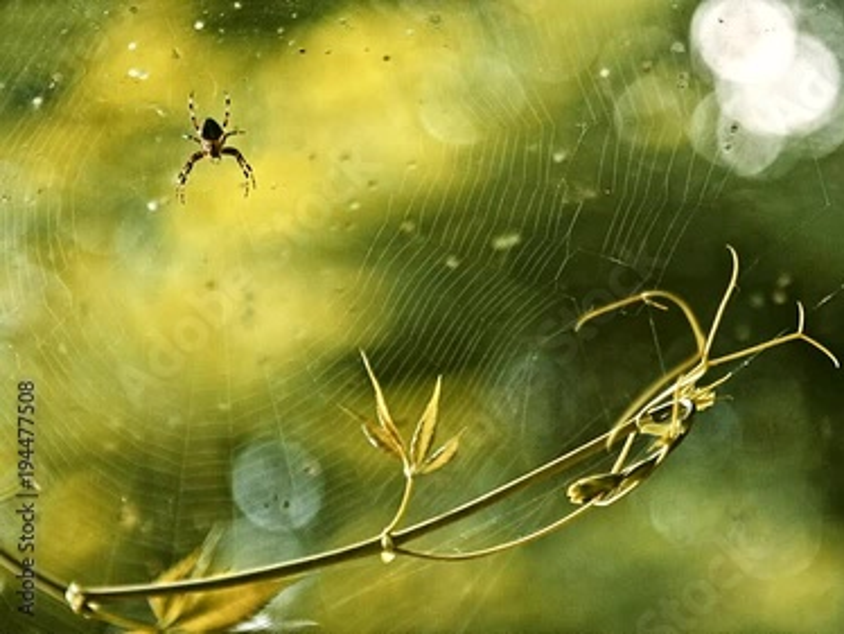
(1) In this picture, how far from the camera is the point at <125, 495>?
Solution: I'd estimate 25 inches.
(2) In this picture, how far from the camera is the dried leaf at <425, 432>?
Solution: I'd estimate 17 inches.
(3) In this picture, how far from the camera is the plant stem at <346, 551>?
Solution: I'd estimate 14 inches.
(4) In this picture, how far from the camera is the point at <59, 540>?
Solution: I'd estimate 24 inches.
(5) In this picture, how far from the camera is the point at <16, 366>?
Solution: I'd estimate 25 inches.
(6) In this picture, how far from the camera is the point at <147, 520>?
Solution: I'd estimate 24 inches.
